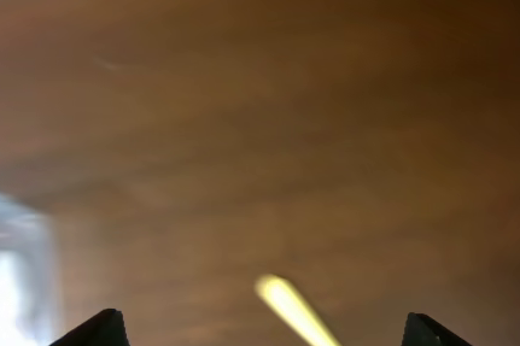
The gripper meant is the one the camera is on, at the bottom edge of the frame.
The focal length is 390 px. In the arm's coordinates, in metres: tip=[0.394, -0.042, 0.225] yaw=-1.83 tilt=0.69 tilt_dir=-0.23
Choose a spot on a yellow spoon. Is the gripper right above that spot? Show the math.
Yellow spoon: at (297, 316)
Spot straight below the gripper: (271, 304)
Offset right in the image ≈ 0.021 m
Offset up in the image ≈ -0.009 m
Image right, in the arm's axes = (cos(yaw), sin(yaw)) = (cos(-1.83), sin(-1.83)) = (-0.256, -0.967)
Image up, in the arm's axes = (-sin(yaw), cos(yaw)) = (0.967, -0.256)
Move = offset right × image right + offset up × image up = 0.021 × (-0.256, -0.967) + (-0.009) × (0.967, -0.256) = (-0.014, -0.018) m
New position = tip + move = (0.394, -0.042) + (-0.014, -0.018) = (0.380, -0.060) m
Distance to move = √((-0.014)² + (-0.018)²) = 0.023 m
Lined up (within 0.02 m)? 0.023 ≥ 0.02, so no
